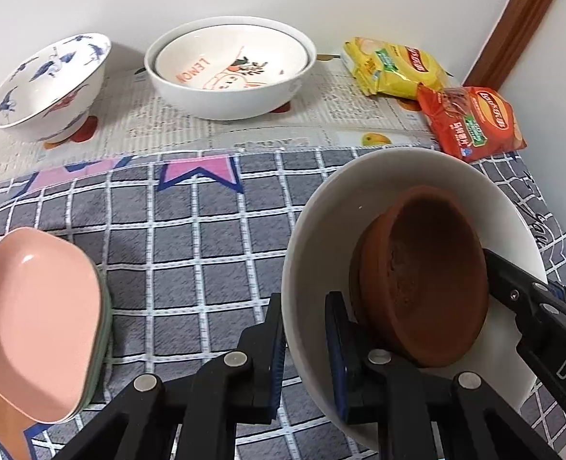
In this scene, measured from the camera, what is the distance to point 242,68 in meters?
0.350

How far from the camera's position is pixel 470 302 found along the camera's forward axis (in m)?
0.107

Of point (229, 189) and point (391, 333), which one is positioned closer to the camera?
point (391, 333)

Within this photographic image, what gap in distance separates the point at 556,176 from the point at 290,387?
0.605 m

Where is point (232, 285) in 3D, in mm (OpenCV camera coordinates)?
(-40, 44, 230)

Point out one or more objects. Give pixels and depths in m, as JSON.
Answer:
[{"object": "brown clay dish", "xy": [426, 277], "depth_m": 0.123}, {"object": "checked desk", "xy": [195, 248], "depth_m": 0.239}]

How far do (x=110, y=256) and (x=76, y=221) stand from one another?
0.166 ft

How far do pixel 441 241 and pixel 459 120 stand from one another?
0.871ft

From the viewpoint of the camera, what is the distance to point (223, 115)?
10.93 inches

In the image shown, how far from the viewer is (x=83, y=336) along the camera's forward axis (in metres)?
0.160

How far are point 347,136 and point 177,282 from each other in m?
0.233

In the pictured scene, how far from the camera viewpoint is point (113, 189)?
0.782ft

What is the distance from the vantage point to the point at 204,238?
0.245 m

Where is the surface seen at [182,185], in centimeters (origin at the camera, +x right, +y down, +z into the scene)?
(-9.3, -4.1, 26.2)

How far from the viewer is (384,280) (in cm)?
8.7

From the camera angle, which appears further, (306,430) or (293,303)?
(306,430)

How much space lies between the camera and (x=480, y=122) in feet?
1.004

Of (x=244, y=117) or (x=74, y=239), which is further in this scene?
(x=244, y=117)
